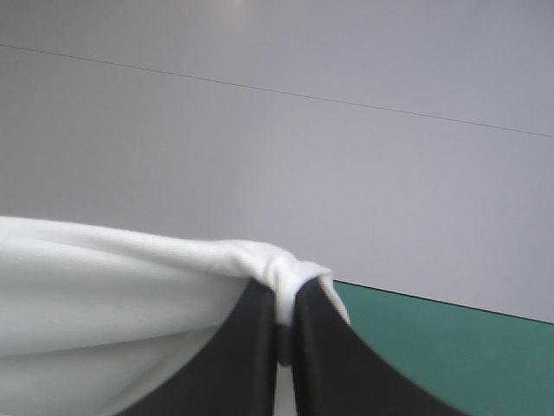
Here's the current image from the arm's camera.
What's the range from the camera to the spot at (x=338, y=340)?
approximately 8.2 centimetres
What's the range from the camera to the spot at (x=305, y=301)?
approximately 9.8 centimetres
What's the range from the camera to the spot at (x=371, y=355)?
approximately 7.8 centimetres
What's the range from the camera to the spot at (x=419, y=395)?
approximately 6.4 centimetres
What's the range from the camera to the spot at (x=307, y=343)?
approximately 8.2 centimetres
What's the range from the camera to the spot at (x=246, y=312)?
approximately 9.4 centimetres
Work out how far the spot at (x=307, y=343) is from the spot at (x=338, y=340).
approximately 0.6 centimetres
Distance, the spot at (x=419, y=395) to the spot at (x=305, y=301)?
approximately 3.7 centimetres
